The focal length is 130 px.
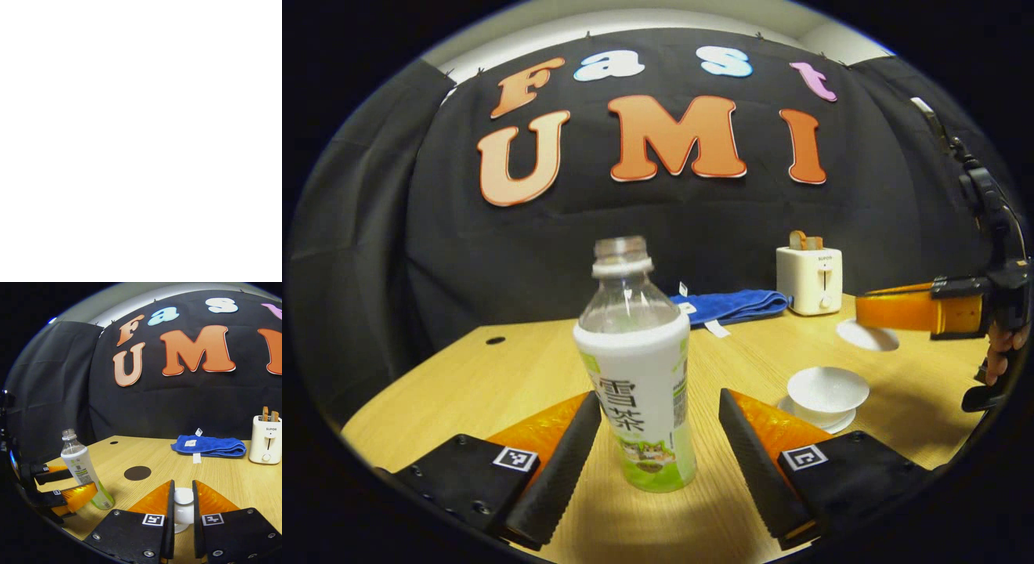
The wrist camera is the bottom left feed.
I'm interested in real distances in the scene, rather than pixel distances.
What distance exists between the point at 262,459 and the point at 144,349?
87.9 centimetres

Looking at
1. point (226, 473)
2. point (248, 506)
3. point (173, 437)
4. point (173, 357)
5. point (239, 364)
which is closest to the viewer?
point (248, 506)

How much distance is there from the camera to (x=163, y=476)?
35.4 cm

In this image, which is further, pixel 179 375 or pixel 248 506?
pixel 179 375

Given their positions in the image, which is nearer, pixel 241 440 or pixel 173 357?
pixel 241 440

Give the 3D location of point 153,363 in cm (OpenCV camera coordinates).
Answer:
(4.7, -38.6, 65.9)

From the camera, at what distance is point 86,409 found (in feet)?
3.241

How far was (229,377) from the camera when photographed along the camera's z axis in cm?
42.7

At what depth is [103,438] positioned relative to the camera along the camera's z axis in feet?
3.495

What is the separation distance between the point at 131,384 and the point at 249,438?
2.568 feet

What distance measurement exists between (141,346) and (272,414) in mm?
844

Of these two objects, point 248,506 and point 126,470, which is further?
point 126,470

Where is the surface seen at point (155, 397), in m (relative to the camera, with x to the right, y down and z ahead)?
(0.075, -0.170, 0.708)

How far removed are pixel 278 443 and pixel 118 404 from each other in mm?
943

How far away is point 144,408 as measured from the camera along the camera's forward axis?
2.537 feet

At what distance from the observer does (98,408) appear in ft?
3.306

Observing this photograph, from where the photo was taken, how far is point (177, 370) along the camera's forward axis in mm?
583

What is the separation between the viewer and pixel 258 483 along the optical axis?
0.180m

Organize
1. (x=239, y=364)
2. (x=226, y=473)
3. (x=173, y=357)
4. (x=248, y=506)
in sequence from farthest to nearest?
(x=173, y=357)
(x=239, y=364)
(x=226, y=473)
(x=248, y=506)

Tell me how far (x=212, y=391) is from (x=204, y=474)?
42.9 cm

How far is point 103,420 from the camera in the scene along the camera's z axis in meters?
1.037

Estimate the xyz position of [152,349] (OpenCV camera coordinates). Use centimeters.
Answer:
(3.3, -49.4, 64.0)

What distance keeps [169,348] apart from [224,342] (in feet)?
0.989
